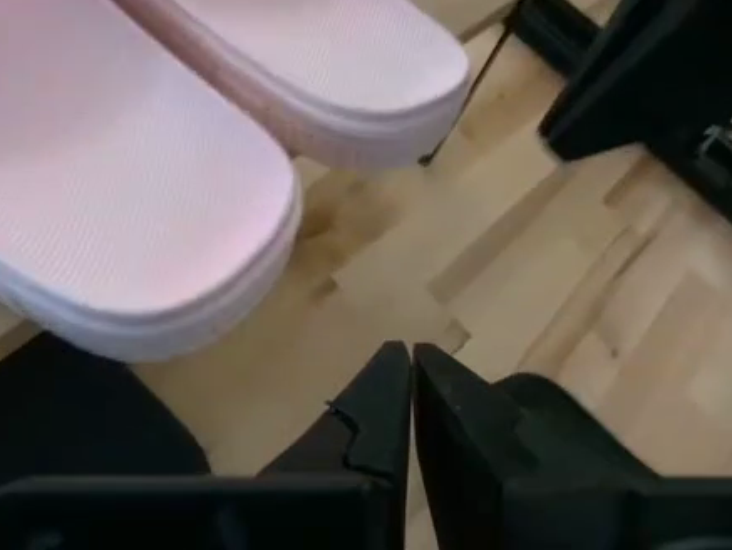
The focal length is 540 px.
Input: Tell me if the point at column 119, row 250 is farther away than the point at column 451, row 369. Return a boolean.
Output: True
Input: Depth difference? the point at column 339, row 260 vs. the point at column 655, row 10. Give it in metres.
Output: 0.175 meters, approximately.
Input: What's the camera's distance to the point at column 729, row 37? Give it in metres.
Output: 0.158 meters, roughly.
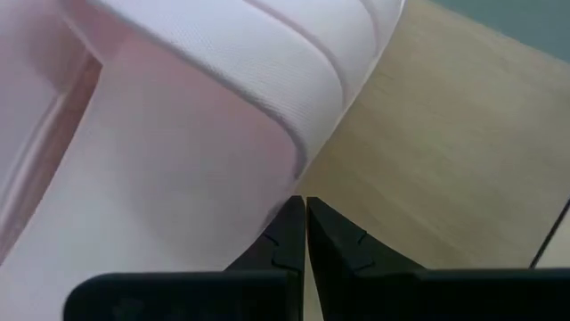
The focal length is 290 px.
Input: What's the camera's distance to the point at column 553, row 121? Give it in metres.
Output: 0.117 meters, roughly.
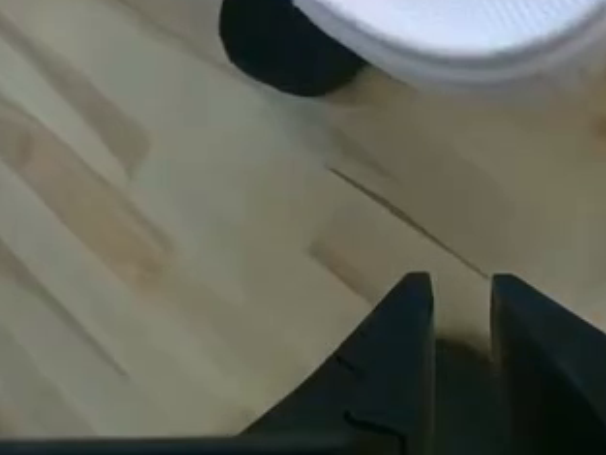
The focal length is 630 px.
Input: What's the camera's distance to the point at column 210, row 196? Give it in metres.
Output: 0.362 meters, roughly.
